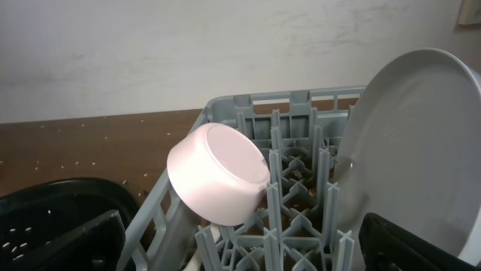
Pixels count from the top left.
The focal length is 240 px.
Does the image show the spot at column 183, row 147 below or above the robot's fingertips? The spot at column 183, row 147 appears above the robot's fingertips in the image.
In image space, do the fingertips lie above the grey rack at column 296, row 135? No.
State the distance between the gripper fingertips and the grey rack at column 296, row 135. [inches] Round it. The fingertips are 14 inches from the grey rack.
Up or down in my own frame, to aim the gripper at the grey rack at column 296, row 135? It's down in the gripper's frame.
